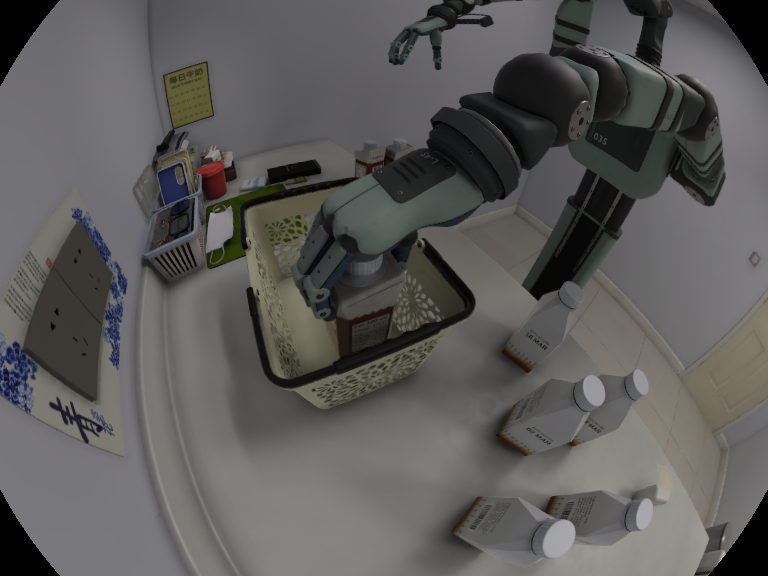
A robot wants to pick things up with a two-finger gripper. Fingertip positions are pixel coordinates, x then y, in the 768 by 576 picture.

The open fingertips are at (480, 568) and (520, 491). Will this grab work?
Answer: No

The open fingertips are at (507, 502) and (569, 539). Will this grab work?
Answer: Yes

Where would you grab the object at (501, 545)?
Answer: [[515, 574], [546, 497]]

